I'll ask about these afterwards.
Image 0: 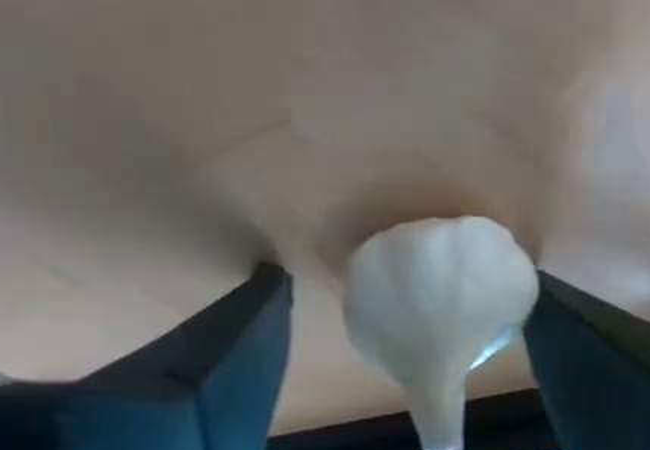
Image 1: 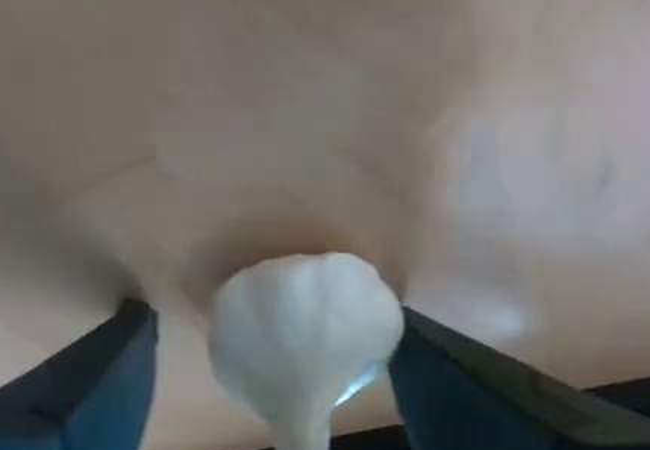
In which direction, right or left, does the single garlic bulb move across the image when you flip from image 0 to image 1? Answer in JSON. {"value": "left"}
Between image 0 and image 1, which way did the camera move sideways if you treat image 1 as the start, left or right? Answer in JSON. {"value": "left"}
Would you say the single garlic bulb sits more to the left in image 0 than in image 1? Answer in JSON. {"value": "no"}
